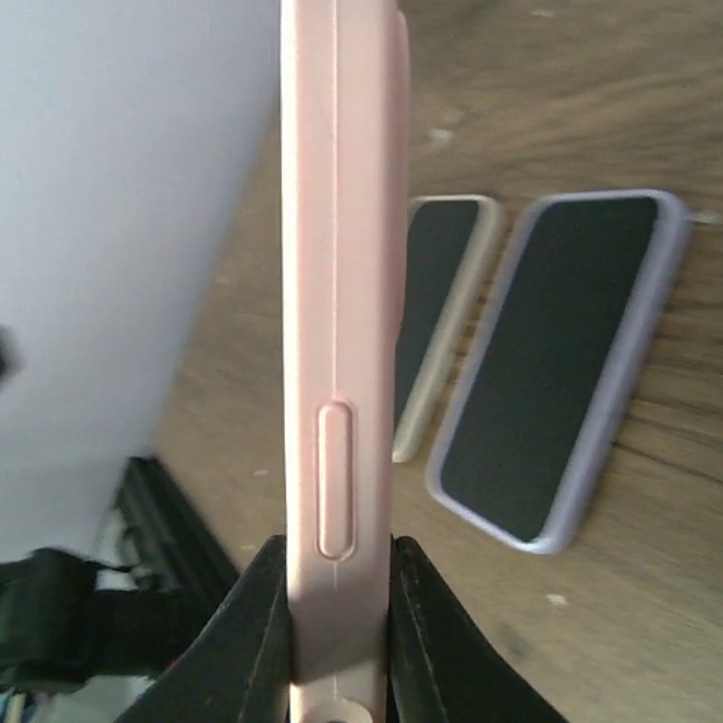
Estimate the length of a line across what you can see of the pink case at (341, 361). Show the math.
True size ~ 1.2 cm
Endpoints: (285, 361), (393, 361)
Size in the image = 393 - 285 = 108 px
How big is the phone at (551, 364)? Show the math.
True size ~ 15.2 cm
Endpoints: (488, 532), (618, 190)
Size in the image = sqrt((618 - 488)**2 + (532 - 190)**2) = 366 px
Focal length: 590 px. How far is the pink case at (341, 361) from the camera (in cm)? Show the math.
Depth = focal length * true size / size in the image = 590 * 1.2 / 108 = 6.6 cm
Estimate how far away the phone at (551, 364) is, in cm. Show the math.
Depth = focal length * true size / size in the image = 590 * 15.2 / 366 = 24.5 cm
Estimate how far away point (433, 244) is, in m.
0.33
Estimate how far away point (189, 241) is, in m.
0.72
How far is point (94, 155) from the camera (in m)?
0.66
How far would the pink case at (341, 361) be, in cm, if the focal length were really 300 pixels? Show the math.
Depth = focal length * true size / size in the image = 300 * 1.2 / 108 = 3.3 cm
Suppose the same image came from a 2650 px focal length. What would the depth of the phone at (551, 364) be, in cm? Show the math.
Depth = focal length * true size / size in the image = 2650 * 15.2 / 366 = 110.1 cm
